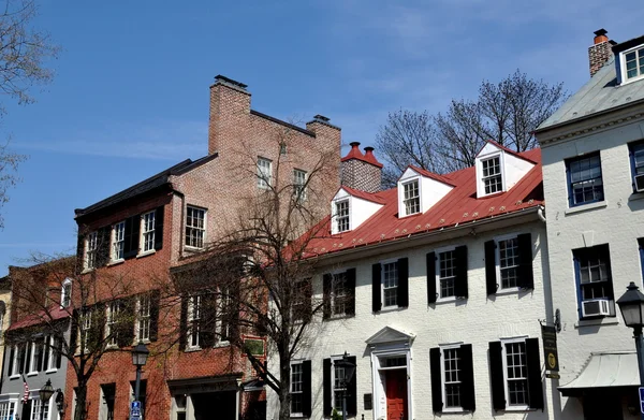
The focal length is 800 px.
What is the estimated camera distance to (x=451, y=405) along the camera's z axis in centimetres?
2219

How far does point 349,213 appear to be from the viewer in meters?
28.5

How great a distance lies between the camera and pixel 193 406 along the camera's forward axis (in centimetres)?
2992

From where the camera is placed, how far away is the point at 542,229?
2119cm

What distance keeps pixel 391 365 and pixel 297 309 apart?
349 centimetres

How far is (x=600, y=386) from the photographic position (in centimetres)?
1827

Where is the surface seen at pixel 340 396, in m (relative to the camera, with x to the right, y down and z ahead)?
(0.60, 5.93, 25.23)

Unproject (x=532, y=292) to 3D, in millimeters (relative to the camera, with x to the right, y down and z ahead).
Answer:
(5565, 2181, 20984)

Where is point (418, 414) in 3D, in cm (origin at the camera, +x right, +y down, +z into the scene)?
(278, 591, 2303)

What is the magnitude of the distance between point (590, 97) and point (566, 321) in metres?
6.30

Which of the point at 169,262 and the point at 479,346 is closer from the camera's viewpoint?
the point at 479,346

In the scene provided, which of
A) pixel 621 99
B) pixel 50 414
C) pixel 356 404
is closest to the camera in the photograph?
pixel 621 99

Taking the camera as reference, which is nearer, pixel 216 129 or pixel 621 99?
pixel 621 99

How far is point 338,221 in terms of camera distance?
2877cm

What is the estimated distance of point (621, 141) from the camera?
2006 centimetres

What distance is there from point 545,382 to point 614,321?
2395mm

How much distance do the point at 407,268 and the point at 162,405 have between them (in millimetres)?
12214

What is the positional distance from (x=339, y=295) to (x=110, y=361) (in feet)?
42.4

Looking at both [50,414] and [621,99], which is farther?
[50,414]

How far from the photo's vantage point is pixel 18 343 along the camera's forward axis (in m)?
34.5

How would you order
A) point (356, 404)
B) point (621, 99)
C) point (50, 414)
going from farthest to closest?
point (50, 414) > point (356, 404) > point (621, 99)

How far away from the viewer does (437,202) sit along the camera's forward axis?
2612 cm

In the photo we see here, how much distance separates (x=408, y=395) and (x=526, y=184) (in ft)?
23.4
